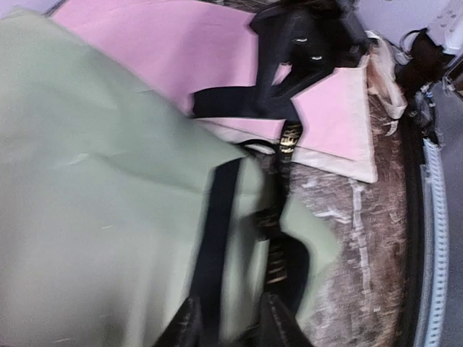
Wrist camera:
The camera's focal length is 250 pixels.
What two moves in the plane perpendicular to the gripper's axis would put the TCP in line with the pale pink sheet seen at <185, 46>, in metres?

Left: 0.062 m; up: 0.125 m

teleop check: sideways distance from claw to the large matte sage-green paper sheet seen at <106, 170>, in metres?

Left: 0.093 m

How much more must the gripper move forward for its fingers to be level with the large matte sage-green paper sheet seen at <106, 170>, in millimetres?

97 mm

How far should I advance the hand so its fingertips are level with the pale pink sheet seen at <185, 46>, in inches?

12.3 in

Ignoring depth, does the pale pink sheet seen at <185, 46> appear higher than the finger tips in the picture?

Yes

